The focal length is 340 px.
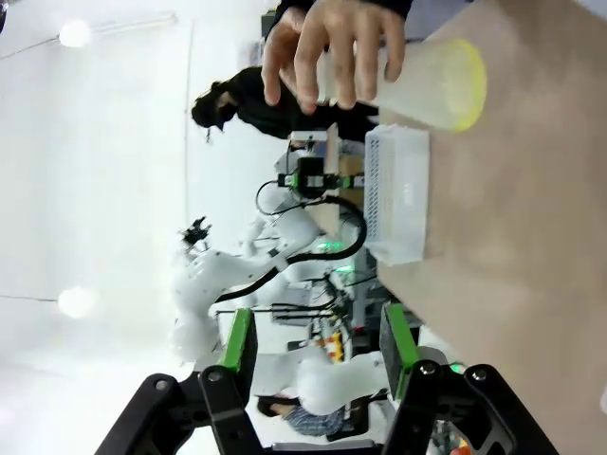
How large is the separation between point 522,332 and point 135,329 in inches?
192.93

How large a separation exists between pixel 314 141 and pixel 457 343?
0.50 metres

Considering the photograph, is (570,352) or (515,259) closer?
(570,352)

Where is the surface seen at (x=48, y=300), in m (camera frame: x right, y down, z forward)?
(-3.757, 1.005, 4.007)

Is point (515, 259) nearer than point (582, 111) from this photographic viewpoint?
No

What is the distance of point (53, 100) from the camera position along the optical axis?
373.3 centimetres

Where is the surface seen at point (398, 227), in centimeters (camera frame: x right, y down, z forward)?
(18.7, -1.1, 67.0)

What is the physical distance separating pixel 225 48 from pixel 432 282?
181.06 inches

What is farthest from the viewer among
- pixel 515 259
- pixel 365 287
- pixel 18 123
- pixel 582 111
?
pixel 18 123

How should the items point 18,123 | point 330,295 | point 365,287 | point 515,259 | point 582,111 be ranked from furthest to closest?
point 18,123, point 330,295, point 365,287, point 515,259, point 582,111

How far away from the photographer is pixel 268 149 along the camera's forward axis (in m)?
4.37

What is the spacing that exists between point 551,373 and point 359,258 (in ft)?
5.12

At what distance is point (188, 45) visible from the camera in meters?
4.08

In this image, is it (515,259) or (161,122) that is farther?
(161,122)

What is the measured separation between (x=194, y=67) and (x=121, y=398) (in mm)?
4287

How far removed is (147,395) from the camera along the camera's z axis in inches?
3.49

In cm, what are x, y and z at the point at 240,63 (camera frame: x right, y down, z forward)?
(-87.2, -228.2, 423.8)

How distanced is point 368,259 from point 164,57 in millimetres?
4023

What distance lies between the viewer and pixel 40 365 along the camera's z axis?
3.44 metres

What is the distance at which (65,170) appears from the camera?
392.1 centimetres

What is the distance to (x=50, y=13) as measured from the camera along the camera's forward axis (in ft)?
9.76

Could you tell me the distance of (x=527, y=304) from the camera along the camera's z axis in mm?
367

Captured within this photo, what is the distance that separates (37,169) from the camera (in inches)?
149.02
